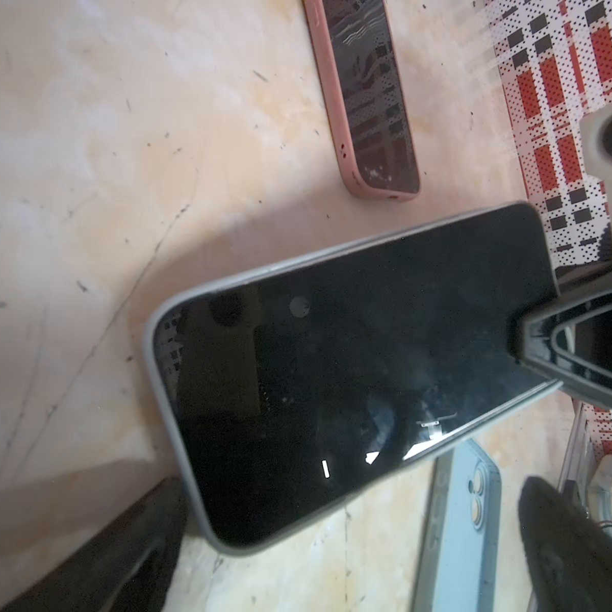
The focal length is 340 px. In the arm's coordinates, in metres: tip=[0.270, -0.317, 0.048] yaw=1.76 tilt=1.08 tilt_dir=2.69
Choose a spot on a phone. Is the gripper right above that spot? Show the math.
Phone: at (358, 370)
Spot straight below the gripper: (306, 494)
Error right in the image ≈ 0.010 m
Error up in the image ≈ 0.035 m
Image right, in the arm's axes = (cos(yaw), sin(yaw)) = (cos(1.76), sin(1.76)) = (-0.188, 0.982)
Image up, in the arm's axes = (-sin(yaw), cos(yaw)) = (-0.982, -0.188)
Move = error right · image right + error up · image up = 0.010 · (-0.188, 0.982) + 0.035 · (-0.982, -0.188) = (-0.036, 0.003) m
New position = tip + move = (0.270, -0.317) + (-0.036, 0.003) = (0.234, -0.314) m
Distance to move = √((-0.036)² + 0.003²) = 0.036 m
Lined up (within 0.02 m)? 0.036 ≥ 0.02, so no
